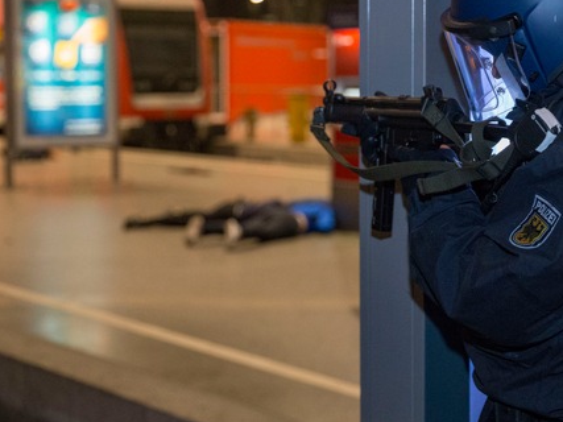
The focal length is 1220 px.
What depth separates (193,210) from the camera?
1136 cm

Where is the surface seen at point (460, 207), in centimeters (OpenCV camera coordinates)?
(33, -1, 226)

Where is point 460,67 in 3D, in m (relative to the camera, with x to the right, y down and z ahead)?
(0.36, -0.28, 2.41)

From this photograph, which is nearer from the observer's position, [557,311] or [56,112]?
[557,311]

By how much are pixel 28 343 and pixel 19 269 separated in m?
3.64

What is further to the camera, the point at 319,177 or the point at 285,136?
the point at 285,136

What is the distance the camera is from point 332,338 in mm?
6798

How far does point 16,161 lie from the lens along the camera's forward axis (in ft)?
58.3

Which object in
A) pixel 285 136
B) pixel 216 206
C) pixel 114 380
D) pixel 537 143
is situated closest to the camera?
pixel 537 143

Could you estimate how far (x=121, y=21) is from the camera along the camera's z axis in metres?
22.0

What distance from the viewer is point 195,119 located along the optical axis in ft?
76.5

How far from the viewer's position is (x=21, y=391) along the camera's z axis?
198 inches

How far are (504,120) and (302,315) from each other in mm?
5154

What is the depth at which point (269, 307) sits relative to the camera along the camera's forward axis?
24.9 feet

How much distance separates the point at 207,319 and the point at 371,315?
461cm

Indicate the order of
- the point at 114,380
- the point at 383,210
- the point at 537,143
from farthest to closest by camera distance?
1. the point at 114,380
2. the point at 383,210
3. the point at 537,143

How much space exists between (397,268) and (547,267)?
653 mm

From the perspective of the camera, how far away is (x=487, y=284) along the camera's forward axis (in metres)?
2.11

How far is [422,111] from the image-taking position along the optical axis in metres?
2.29

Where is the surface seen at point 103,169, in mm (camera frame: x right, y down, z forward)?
(-2416, -564, 16550)

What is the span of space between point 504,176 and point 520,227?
126 millimetres

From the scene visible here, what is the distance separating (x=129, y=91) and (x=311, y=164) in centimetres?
364

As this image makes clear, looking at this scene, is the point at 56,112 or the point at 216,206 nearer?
the point at 216,206
